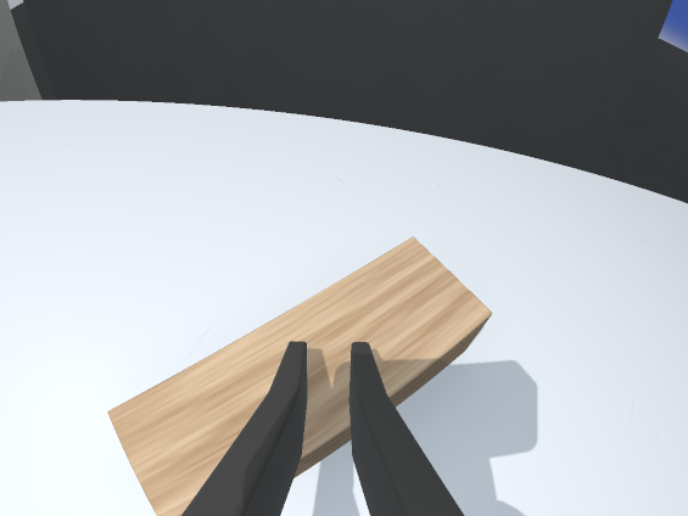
Need depth of the block at (236,377) from the camera. Roughly is fine.
Answer: 12cm
What is the distance between the camera and pixel (31,201)? Roughly is fine.
Answer: 20cm
What distance is pixel (570,119) from the camera at? Roughly is fine.
Answer: 54cm
Please tell me the depth of pixel (664,321) as seen from the camera. Roughly is fine.
Answer: 17cm
Tell me which of pixel (84,381) and pixel (320,107) sits nearer to the lens.
Answer: pixel (84,381)
From where the camera stands, is pixel (543,177) or pixel (576,376) closer?
Answer: pixel (576,376)
